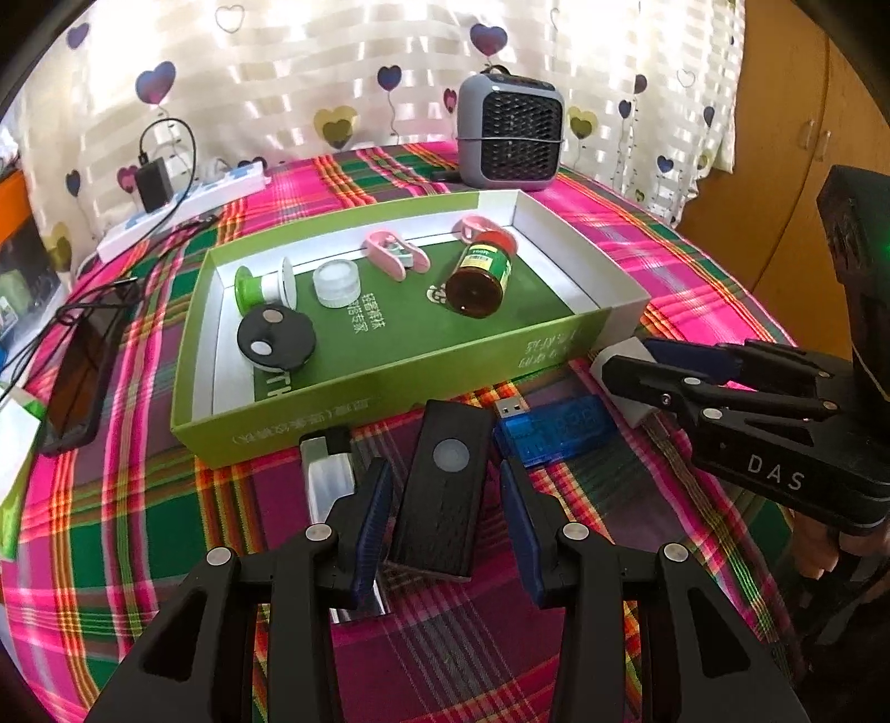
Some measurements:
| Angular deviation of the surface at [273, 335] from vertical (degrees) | 61 |
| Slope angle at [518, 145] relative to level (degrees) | 83 |
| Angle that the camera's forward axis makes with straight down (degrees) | 41 |
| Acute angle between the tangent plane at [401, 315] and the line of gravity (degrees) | 89 |
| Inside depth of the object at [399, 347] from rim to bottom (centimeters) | 3.4 |
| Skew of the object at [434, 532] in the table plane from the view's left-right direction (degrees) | 80 |
